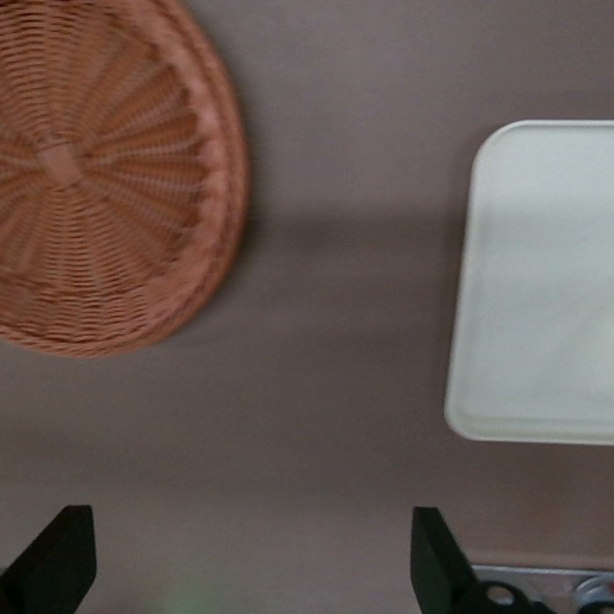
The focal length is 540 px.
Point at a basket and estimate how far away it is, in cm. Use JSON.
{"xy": [50, 156], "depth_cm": 41.6}
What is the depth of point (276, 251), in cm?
44.2
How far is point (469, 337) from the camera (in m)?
0.456
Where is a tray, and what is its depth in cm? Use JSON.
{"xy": [577, 202], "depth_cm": 40.7}
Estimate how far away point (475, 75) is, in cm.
38.1
